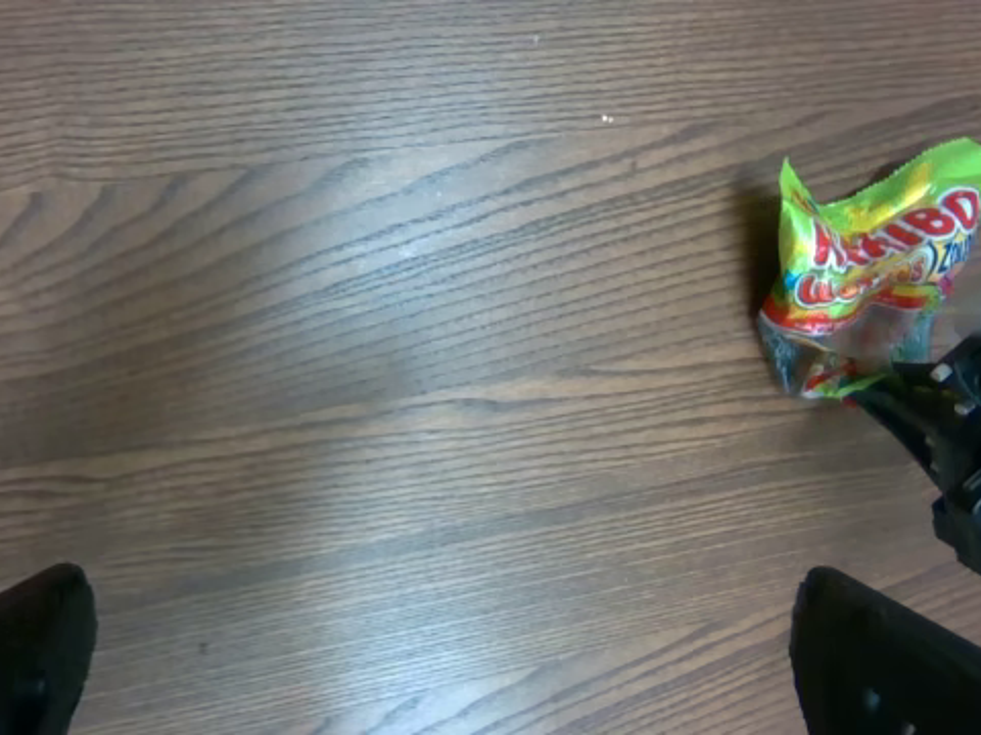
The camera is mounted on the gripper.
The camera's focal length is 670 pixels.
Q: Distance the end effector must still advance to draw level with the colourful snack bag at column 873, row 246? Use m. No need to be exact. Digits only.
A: 0.28
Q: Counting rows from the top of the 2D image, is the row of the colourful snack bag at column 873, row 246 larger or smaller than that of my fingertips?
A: smaller
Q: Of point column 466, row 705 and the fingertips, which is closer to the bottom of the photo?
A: point column 466, row 705
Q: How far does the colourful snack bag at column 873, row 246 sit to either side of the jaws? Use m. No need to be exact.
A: 0.24 to the right
